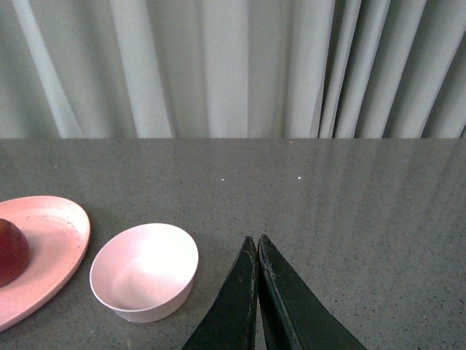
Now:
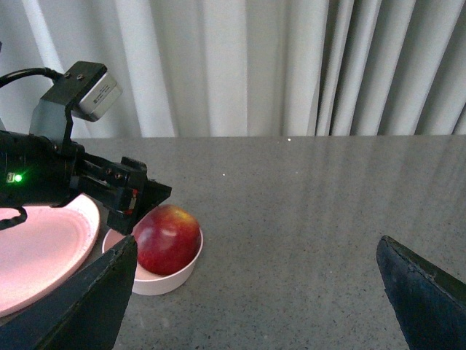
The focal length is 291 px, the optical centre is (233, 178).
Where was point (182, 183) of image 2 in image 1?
[179, 188]
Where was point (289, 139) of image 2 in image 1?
[291, 142]
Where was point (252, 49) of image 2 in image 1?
[253, 48]
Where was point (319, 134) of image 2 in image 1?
[322, 136]
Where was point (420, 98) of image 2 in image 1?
[428, 100]
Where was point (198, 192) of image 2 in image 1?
[195, 198]
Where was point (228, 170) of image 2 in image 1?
[228, 174]
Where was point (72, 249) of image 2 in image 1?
[60, 262]
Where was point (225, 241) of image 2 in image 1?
[224, 254]
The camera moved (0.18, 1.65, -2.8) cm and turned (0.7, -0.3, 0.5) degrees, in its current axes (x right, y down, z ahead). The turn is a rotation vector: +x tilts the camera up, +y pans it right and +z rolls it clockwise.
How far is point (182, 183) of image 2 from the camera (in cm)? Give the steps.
Match in image 1: (179, 188)
Lens distortion: small
With the camera's turn undone = (179, 188) rotated by (-0.7, 0.3, -0.5) degrees = (181, 192)
Parallax in y = 192 - 183 = 9 px, too small to triangulate
Depth: about 56.6 cm
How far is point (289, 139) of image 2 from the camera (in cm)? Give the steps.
Match in image 1: (291, 142)
Lens distortion: small
With the camera's turn undone = (291, 142) rotated by (-0.7, 0.3, -0.5) degrees = (292, 145)
Parallax in y = 145 - 139 = 6 px, too small to triangulate
Depth: about 73.9 cm
